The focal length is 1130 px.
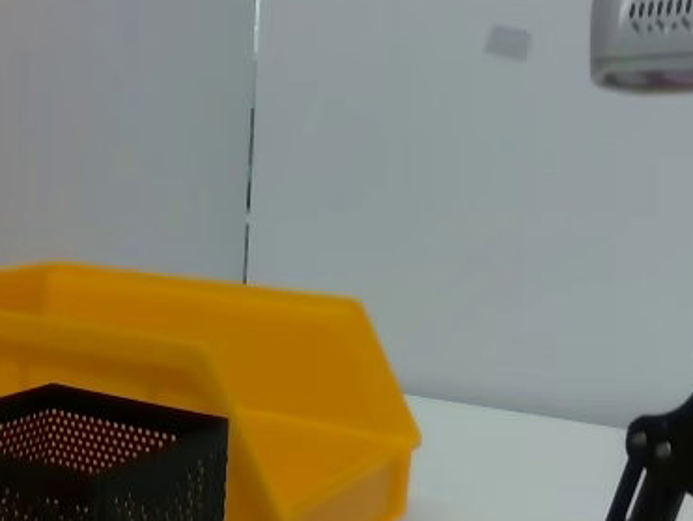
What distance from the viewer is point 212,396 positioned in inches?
16.03

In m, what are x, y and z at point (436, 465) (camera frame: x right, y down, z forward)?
(0.054, 0.125, 0.696)

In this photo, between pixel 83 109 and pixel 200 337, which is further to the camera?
pixel 83 109

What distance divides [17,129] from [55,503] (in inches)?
16.02

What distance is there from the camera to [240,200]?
915 millimetres

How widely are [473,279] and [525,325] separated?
5.1cm

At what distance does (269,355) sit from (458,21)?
396 millimetres

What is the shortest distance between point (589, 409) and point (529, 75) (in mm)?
245

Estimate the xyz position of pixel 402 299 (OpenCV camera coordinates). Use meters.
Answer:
(0.043, 0.030, 0.885)

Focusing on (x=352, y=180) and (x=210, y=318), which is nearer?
(x=210, y=318)

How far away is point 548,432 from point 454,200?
0.187 meters

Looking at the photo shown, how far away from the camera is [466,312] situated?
0.869 meters

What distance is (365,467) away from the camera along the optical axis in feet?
1.561

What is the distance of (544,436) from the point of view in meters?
0.778

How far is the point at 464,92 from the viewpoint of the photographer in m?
0.853

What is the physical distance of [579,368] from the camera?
845mm

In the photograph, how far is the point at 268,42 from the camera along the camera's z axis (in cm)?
90.4

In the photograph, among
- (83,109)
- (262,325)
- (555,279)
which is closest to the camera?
(262,325)

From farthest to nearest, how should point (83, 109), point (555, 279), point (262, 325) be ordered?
point (555, 279), point (83, 109), point (262, 325)

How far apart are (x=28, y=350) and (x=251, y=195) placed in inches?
19.43

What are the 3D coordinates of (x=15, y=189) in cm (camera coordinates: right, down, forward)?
(-19.3, -4.2, 65.6)

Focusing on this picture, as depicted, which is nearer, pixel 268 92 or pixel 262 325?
pixel 262 325

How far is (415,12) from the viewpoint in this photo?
0.861 metres
